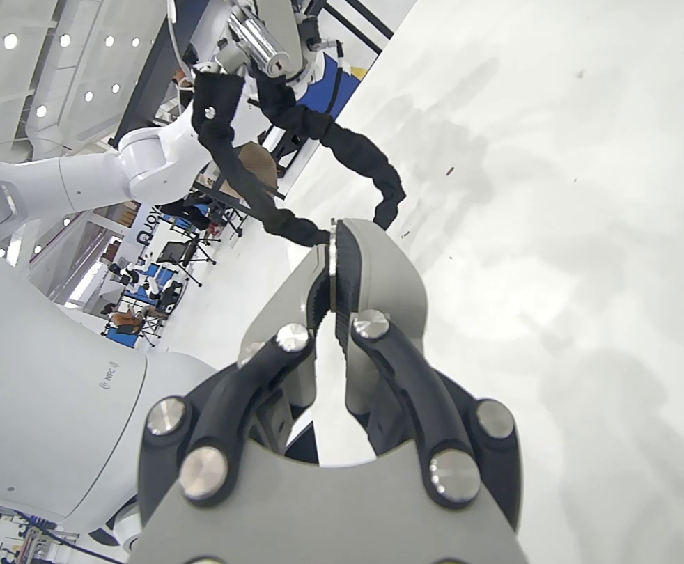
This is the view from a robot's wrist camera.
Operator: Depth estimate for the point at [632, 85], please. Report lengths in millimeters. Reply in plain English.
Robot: The distance from the camera to the point at [632, 85] is 207 mm.
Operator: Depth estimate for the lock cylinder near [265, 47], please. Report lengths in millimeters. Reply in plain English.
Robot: The distance from the camera to the lock cylinder near [265, 47] is 198 mm.
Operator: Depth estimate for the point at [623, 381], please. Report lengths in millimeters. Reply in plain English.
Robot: The distance from the camera to the point at [623, 381] is 168 mm.
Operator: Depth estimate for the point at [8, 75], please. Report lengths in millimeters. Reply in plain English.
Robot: The distance from the camera to the point at [8, 75] is 3668 mm.
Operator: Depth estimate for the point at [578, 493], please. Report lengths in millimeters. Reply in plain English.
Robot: The distance from the camera to the point at [578, 493] is 168 mm.
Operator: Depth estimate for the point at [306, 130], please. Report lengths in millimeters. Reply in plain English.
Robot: The distance from the camera to the point at [306, 130] is 270 mm.
